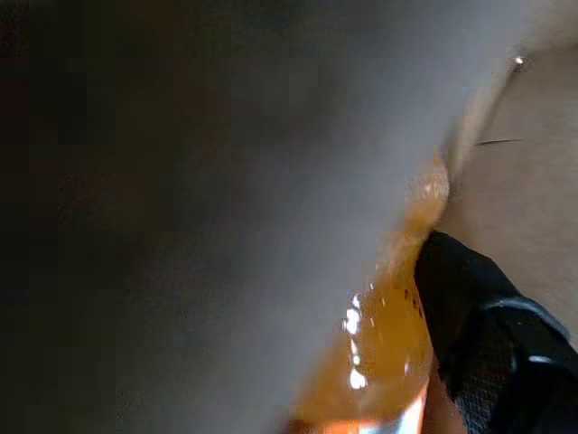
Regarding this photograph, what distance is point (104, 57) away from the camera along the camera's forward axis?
0.070 meters

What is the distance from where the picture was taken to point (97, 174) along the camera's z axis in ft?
0.238

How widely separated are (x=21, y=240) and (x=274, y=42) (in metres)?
0.069

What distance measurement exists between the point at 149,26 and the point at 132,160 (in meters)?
0.028

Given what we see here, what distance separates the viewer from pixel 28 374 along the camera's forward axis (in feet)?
0.227

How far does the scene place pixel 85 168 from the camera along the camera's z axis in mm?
72

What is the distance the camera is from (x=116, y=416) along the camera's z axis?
0.257 feet

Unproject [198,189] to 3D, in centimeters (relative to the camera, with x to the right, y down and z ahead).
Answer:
(-1.9, -0.6, 8.0)

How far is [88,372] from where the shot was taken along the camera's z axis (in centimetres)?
7.4

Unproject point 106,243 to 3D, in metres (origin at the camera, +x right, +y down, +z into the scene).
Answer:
(-0.037, 0.005, 0.074)

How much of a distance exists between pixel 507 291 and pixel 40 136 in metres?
0.099

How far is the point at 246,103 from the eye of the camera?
3.29 inches

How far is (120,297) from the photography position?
7.5cm

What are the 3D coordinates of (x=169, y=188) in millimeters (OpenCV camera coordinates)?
(-25, -6, 78)

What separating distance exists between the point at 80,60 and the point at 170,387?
2.94 inches

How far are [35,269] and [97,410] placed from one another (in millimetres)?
33

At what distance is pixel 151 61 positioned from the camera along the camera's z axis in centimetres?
7.3
